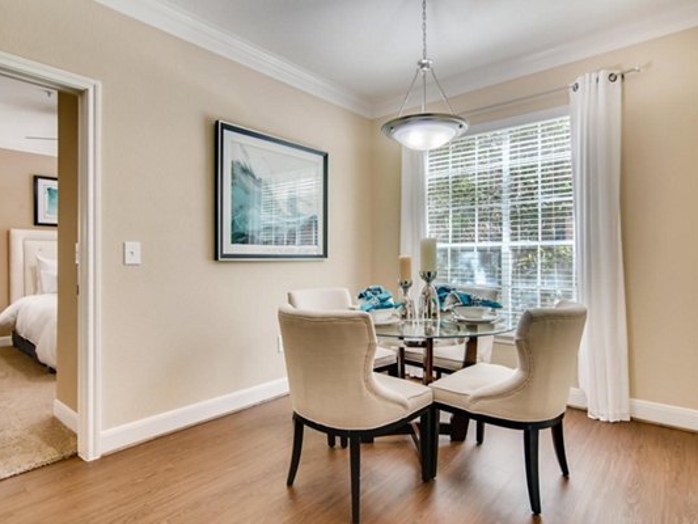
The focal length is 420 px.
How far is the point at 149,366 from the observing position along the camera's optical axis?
8.14ft

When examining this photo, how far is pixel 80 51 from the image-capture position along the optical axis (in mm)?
2160

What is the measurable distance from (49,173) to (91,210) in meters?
3.88

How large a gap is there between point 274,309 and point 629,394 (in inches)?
97.9

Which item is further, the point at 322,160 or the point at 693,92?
the point at 322,160

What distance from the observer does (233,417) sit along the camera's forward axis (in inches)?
111

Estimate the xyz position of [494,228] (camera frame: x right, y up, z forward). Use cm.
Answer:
(117, 27, 343)

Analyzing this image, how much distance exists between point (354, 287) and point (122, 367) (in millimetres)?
2125

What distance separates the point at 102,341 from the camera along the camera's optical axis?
2.26m

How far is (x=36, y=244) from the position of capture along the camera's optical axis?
500 centimetres

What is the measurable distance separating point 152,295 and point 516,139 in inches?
113

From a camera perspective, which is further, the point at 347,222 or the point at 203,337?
the point at 347,222

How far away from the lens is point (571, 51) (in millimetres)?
2972

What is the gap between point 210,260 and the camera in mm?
2802

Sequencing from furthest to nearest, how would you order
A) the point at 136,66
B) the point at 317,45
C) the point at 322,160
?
the point at 322,160 → the point at 317,45 → the point at 136,66

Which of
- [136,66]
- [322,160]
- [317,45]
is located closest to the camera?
[136,66]

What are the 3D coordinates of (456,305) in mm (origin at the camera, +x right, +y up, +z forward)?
(613, -252, 2433)

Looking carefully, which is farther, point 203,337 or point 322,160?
point 322,160

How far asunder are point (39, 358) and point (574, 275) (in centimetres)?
441

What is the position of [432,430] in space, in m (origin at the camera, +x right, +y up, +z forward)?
(0.40, -0.80, 2.02)

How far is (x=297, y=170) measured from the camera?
336cm

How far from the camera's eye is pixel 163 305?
8.34 feet

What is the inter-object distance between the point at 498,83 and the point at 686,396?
8.20ft
